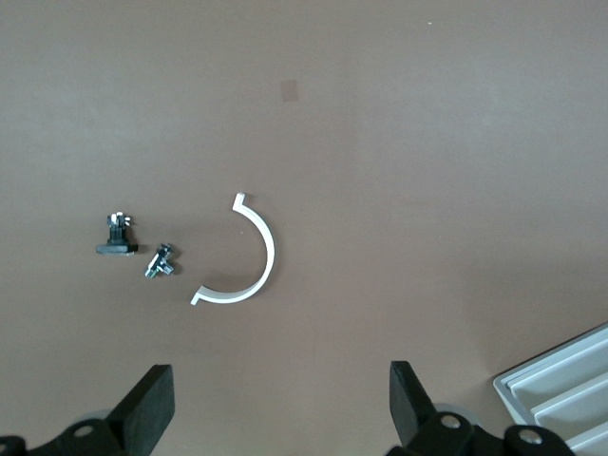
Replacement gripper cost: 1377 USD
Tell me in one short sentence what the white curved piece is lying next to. It is lying next to two small black and silver parts.
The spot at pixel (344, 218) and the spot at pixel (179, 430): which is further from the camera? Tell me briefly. The spot at pixel (179, 430) is more distant.
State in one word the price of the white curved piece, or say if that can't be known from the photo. Unknown
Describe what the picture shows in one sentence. A white curved piece and two small black and silver parts lie on a plain brownish-grey surface, with black gripper fingers at the bottom edge and part of a pale compartmented tray at the lower right.
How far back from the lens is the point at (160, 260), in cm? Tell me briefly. 58.0 cm, roughly.
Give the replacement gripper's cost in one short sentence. The replacement gripper costs 1377 USD.
